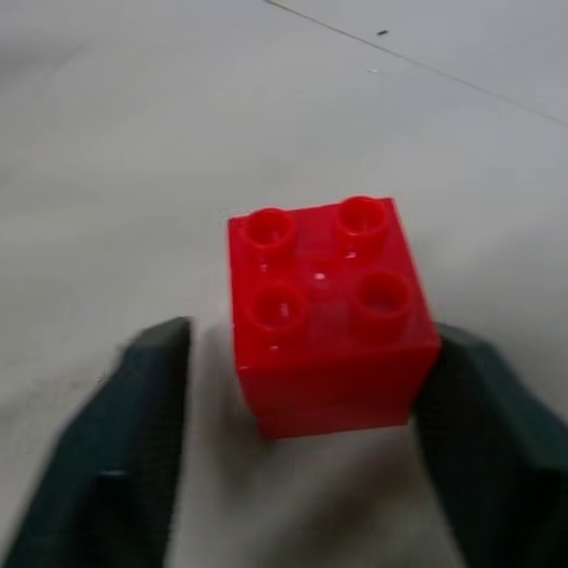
From the image, the width of the red cube near x=336, y=342 is estimated at 1.3 inches.
